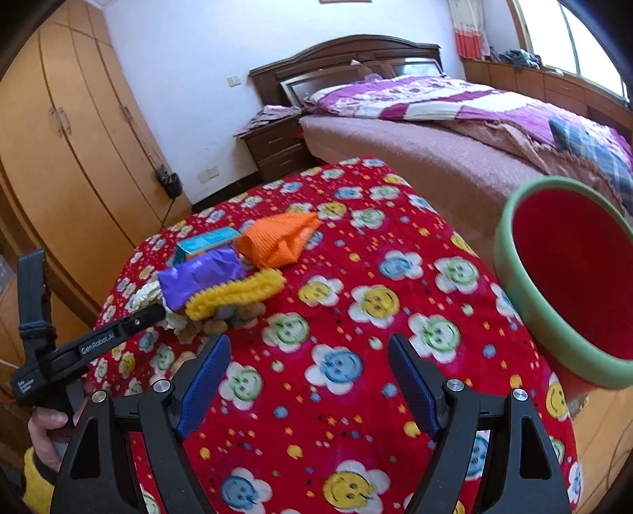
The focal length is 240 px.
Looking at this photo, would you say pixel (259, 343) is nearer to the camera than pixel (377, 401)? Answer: no
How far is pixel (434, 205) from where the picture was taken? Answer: 696 millimetres
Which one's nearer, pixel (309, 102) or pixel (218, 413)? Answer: pixel (218, 413)
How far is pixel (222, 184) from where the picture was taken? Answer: 1911 millimetres
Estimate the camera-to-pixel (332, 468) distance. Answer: 110 millimetres
